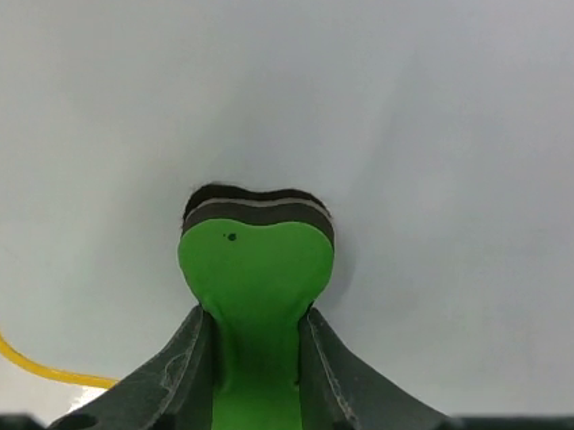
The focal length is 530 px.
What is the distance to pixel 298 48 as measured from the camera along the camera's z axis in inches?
5.01

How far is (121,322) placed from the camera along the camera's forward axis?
0.181m

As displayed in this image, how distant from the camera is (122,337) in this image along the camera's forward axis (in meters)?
0.185

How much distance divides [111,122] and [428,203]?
87mm

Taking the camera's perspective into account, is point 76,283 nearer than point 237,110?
No

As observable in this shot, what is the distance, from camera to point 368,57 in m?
0.127

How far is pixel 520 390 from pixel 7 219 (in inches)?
6.76

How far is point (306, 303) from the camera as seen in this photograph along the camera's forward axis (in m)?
0.130

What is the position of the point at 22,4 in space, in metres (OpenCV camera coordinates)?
(-0.065, -0.051, 0.128)

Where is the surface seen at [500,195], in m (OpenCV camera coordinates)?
(0.056, -0.005, 0.143)

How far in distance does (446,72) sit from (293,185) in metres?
0.047

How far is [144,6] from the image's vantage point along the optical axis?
12.6cm

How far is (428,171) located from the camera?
0.461ft

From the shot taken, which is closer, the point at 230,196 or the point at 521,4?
the point at 521,4

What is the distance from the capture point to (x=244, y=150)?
139 millimetres

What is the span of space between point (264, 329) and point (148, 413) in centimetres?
5.8

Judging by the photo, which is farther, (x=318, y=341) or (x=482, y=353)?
(x=482, y=353)

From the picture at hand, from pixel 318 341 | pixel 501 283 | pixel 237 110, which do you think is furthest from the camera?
pixel 501 283

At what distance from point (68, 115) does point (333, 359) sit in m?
0.094

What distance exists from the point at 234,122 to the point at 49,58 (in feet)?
0.163

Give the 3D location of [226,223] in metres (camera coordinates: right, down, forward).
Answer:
(-0.014, 0.002, 0.126)

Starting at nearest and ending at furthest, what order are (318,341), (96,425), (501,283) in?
(96,425)
(318,341)
(501,283)

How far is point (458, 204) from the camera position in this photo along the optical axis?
0.145 m
